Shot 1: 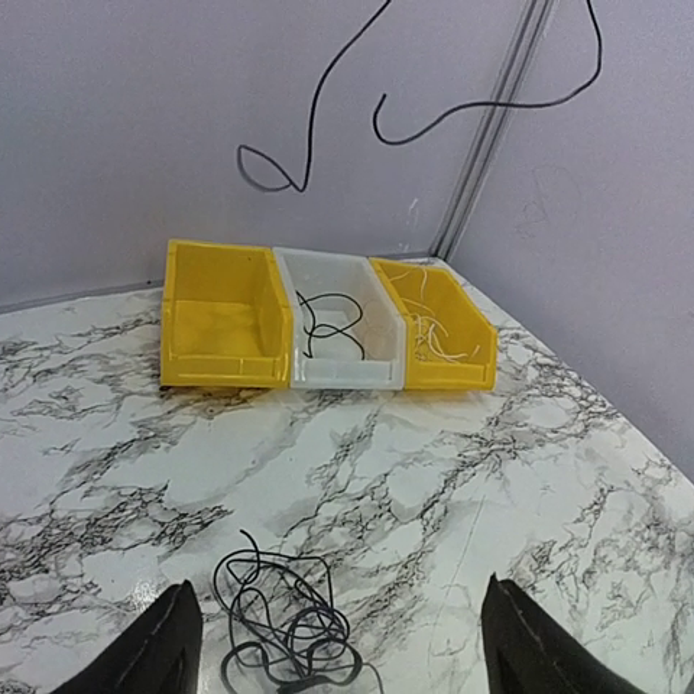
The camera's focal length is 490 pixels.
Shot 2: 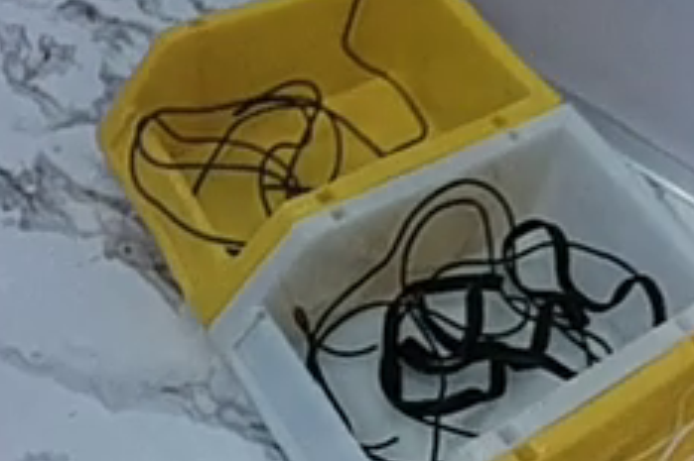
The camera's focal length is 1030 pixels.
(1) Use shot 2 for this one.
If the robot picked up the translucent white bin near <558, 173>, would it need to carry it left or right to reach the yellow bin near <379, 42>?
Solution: left
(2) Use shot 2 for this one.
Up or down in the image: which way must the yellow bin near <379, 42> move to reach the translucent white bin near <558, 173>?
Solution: down
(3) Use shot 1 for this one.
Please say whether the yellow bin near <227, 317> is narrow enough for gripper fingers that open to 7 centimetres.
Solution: no
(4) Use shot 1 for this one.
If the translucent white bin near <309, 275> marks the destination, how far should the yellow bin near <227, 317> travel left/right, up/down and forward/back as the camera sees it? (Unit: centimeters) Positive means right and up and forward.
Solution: [9.5, 5.1, 2.0]
